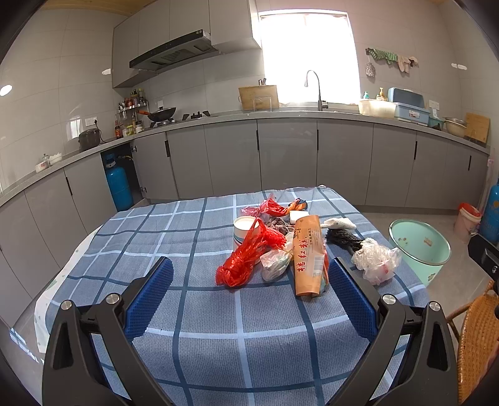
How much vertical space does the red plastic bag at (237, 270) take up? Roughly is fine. I'd say 72 mm.
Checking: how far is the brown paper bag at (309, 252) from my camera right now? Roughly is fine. The brown paper bag at (309, 252) sits about 342 mm away.
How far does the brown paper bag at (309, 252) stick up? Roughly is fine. It stands 85 mm high.
